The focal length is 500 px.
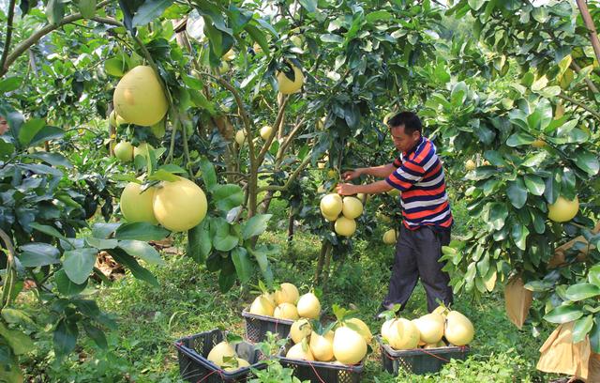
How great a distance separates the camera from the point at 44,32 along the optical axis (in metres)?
1.27

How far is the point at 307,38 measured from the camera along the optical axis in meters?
2.89

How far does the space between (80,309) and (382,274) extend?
3605mm

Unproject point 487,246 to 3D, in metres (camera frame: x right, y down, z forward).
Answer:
(0.94, 0.28, 2.53)

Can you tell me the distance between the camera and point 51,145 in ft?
16.5

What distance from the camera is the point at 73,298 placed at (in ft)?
4.43

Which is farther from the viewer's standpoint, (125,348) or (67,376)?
(125,348)

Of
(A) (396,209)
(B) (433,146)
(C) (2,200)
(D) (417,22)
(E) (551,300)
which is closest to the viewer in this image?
(C) (2,200)

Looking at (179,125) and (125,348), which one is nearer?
(179,125)

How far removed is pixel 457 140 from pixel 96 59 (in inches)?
87.3

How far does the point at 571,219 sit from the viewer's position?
2.30m

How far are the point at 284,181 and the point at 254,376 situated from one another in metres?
1.77

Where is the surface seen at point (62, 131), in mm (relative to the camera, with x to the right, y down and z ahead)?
(-711, -178, 1504)

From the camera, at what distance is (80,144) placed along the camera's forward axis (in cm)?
536

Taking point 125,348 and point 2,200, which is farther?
point 125,348

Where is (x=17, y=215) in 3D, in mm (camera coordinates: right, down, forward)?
(-889, 75, 1581)

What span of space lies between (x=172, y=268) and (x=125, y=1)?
11.6ft

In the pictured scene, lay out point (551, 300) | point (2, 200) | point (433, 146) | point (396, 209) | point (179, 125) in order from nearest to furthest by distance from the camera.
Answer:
point (179, 125) < point (2, 200) < point (551, 300) < point (433, 146) < point (396, 209)

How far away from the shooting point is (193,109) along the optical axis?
3.21 m

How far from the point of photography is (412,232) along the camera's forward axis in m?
3.51

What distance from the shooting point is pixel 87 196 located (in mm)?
2824

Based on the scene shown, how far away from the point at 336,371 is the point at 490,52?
8.06 ft

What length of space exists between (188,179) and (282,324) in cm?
188
